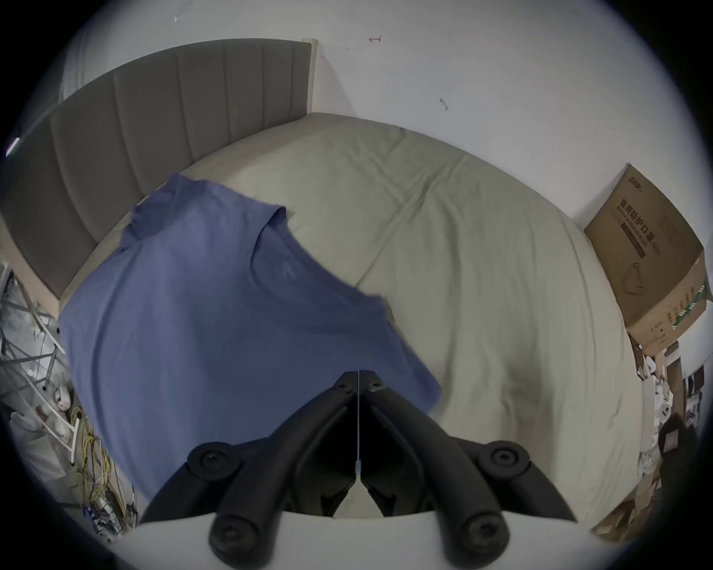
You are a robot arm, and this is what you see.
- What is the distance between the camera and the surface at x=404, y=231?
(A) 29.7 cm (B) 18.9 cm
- A
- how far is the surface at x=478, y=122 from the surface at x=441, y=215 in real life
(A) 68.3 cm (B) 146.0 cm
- A
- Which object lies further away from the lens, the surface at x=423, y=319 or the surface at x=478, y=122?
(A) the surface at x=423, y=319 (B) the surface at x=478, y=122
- B
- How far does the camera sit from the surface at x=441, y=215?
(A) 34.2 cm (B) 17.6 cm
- A
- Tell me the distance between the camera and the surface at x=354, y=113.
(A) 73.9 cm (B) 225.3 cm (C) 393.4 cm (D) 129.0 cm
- A
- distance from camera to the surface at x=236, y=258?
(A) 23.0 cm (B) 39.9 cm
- A
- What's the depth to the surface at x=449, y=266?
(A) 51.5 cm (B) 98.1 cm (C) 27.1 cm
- C
